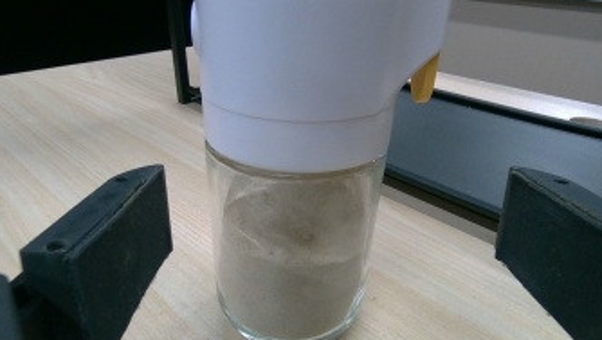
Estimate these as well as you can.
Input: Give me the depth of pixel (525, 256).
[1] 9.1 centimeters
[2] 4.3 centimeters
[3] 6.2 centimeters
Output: 1
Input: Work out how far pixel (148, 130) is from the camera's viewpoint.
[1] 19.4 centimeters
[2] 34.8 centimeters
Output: 2
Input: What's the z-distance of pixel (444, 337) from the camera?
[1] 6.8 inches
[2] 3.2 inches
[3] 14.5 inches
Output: 1
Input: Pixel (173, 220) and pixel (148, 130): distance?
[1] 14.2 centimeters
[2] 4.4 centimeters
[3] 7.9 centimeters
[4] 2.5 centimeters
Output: 1
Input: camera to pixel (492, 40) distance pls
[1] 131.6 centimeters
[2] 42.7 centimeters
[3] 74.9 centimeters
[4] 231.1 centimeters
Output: 1
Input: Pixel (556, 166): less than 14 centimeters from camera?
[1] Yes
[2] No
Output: 2
